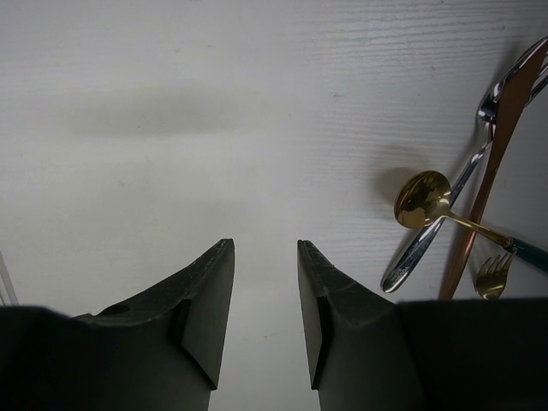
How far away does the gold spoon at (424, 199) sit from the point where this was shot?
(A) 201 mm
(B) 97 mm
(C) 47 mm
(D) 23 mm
A

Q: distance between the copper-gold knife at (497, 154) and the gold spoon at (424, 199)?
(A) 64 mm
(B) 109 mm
A

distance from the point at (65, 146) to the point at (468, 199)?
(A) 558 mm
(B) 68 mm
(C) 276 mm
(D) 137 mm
C

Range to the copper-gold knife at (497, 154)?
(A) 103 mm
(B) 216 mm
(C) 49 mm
B

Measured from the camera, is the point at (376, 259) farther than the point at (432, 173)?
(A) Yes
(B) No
A

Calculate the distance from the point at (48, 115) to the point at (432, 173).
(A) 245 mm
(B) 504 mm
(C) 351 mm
A

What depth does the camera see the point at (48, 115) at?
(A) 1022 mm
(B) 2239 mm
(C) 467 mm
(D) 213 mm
D

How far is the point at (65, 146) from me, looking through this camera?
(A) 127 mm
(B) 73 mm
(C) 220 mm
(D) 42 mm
C

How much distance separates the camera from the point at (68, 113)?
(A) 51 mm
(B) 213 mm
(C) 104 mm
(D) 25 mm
B

